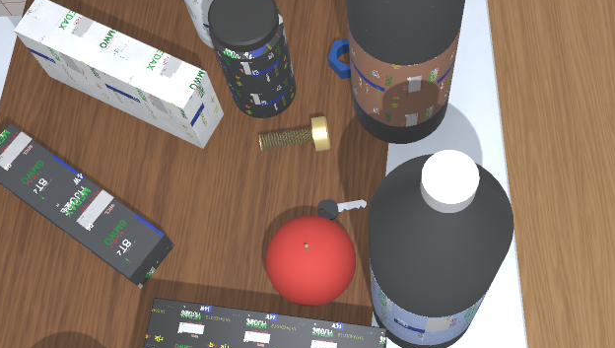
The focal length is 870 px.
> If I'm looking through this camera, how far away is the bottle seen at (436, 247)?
Approx. 19.1 inches
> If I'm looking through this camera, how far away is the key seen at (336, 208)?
Approx. 30.5 inches
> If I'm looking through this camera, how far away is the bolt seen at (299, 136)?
Approx. 30.8 inches
